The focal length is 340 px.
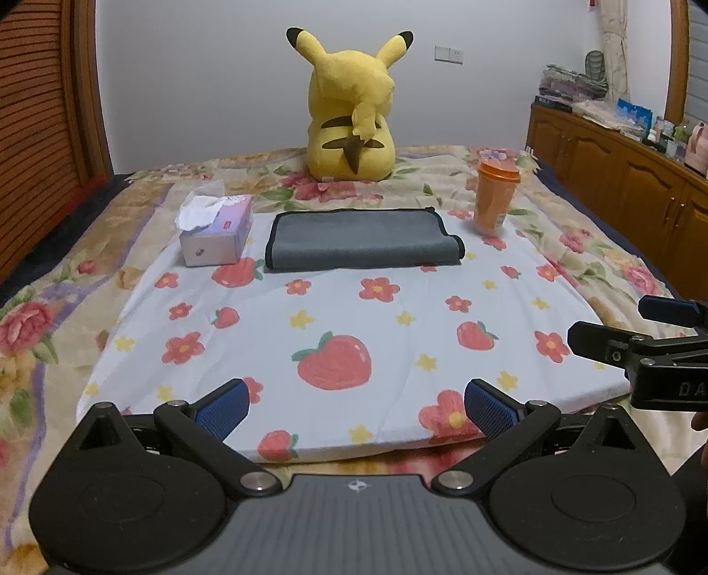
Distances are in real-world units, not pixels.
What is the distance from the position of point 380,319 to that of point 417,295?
2.83 inches

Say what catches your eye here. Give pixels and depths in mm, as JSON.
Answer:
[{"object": "tissue box", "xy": [219, 232], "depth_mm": 458}, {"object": "grey towel", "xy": [363, 241], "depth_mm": 513}, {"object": "yellow plush toy", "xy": [352, 110], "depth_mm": 740}, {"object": "wooden cabinet", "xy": [626, 182], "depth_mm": 1068}, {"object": "white strawberry-print cloth", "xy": [338, 317], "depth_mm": 398}, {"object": "orange cup", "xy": [496, 196], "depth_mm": 541}]

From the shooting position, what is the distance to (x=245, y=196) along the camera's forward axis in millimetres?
567

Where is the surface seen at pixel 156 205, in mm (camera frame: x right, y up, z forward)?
(-477, 203, 696)

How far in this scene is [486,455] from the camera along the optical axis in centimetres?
6.6

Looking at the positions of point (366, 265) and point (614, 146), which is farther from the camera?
point (614, 146)

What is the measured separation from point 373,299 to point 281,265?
5.53 inches

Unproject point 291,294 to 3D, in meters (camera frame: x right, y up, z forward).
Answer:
(-0.081, -0.009, 0.430)

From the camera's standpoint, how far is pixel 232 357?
1.120ft

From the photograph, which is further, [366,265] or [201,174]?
[201,174]

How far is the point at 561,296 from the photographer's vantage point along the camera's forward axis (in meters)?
0.447

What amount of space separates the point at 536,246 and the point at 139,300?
2.334 feet

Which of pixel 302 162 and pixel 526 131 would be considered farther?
pixel 526 131

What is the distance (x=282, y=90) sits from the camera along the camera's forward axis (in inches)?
59.20

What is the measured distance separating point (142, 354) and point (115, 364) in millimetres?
37

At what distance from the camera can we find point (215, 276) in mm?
463

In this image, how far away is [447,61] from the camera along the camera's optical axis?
1.490 meters

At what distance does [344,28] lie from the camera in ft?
4.398
